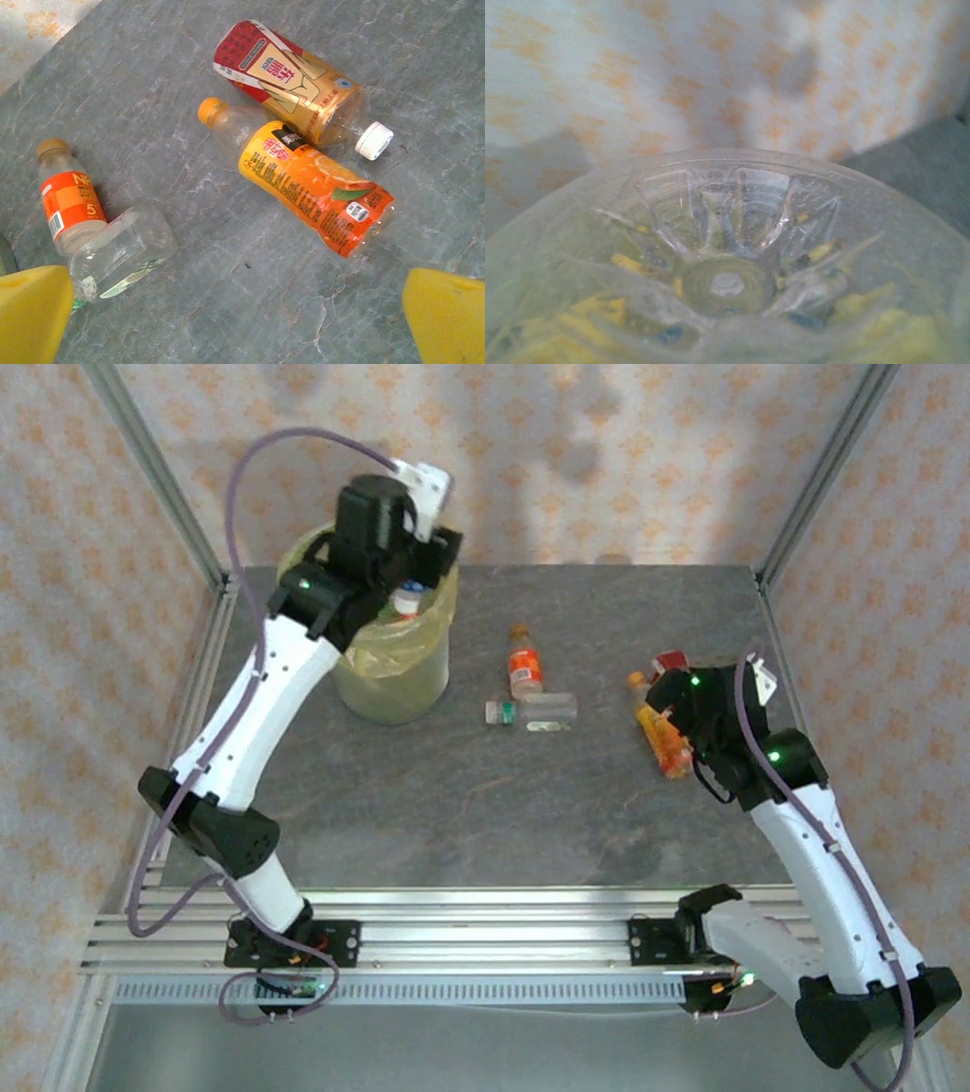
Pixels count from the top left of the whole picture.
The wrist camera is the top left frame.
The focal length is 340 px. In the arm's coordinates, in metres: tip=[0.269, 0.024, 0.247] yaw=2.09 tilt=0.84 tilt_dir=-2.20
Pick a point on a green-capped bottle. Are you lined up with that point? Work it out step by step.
Green-capped bottle: pixel (122, 249)
Spot straight below the gripper: (346, 264)
Offset right in the image ≈ -0.197 m
Offset up in the image ≈ 0.014 m
Image right, in the arm's axes = (cos(yaw), sin(yaw)) = (cos(2.09), sin(2.09)) = (-0.496, 0.868)
Image up, in the arm's axes = (-sin(yaw), cos(yaw)) = (-0.868, -0.496)
Move = offset right × image right + offset up × image up = -0.197 × (-0.496, 0.868) + 0.014 × (-0.868, -0.496) = (0.086, -0.178) m
Goal = tip + move = (0.269, 0.024) + (0.086, -0.178) = (0.355, -0.154) m
Length of the move = √(0.086² + (-0.178)²) = 0.198 m
Lined up (within 0.02 m)? 0.198 ≥ 0.02, so no
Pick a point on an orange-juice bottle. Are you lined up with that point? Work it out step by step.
Orange-juice bottle: pixel (310, 185)
Spot straight below the gripper: (346, 264)
Offset right in the image ≈ -0.014 m
Offset up in the image ≈ 0.061 m
Image right, in the arm's axes = (cos(yaw), sin(yaw)) = (cos(2.09), sin(2.09)) = (-0.496, 0.868)
Image up, in the arm's axes = (-sin(yaw), cos(yaw)) = (-0.868, -0.496)
Move = offset right × image right + offset up × image up = -0.014 × (-0.496, 0.868) + 0.061 × (-0.868, -0.496) = (-0.046, -0.042) m
Goal = tip + move = (0.269, 0.024) + (-0.046, -0.042) = (0.223, -0.018) m
Length of the move = √((-0.046)² + (-0.042)²) = 0.062 m
Lined up (within 0.02 m)? 0.062 ≥ 0.02, so no
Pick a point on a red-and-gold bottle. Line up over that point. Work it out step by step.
Red-and-gold bottle: pixel (289, 82)
Spot straight below the gripper: (346, 264)
Offset right in the image ≈ -0.026 m
Offset up in the image ≈ 0.153 m
Image right, in the arm's axes = (cos(yaw), sin(yaw)) = (cos(2.09), sin(2.09)) = (-0.496, 0.868)
Image up, in the arm's axes = (-sin(yaw), cos(yaw)) = (-0.868, -0.496)
Move = offset right × image right + offset up × image up = -0.026 × (-0.496, 0.868) + 0.153 × (-0.868, -0.496) = (-0.120, -0.098) m
Goal = tip + move = (0.269, 0.024) + (-0.120, -0.098) = (0.149, -0.074) m
Length of the move = √((-0.120)² + (-0.098)²) = 0.155 m
Lined up already (within 0.02 m)? 0.155 ≥ 0.02, so no
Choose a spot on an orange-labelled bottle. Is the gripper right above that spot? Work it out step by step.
Orange-labelled bottle: pixel (67, 206)
Spot straight below the gripper: (346, 264)
Offset right in the image ≈ -0.280 m
Offset up in the image ≈ 0.060 m
Image right, in the arm's axes = (cos(yaw), sin(yaw)) = (cos(2.09), sin(2.09)) = (-0.496, 0.868)
Image up, in the arm's axes = (-sin(yaw), cos(yaw)) = (-0.868, -0.496)
Move = offset right × image right + offset up × image up = -0.280 × (-0.496, 0.868) + 0.060 × (-0.868, -0.496) = (0.087, -0.273) m
Goal = tip + move = (0.269, 0.024) + (0.087, -0.273) = (0.356, -0.249) m
Length of the move = √(0.087² + (-0.273)²) = 0.287 m
Lined up (within 0.02 m)? 0.287 ≥ 0.02, so no
